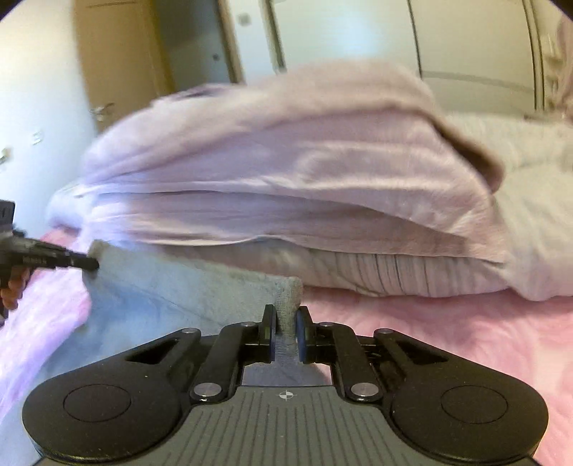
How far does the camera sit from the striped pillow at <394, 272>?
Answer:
29.2 cm
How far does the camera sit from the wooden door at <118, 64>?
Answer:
137.2 cm
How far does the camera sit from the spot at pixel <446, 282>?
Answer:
26.8 cm
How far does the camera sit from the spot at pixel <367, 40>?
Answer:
132.7 cm
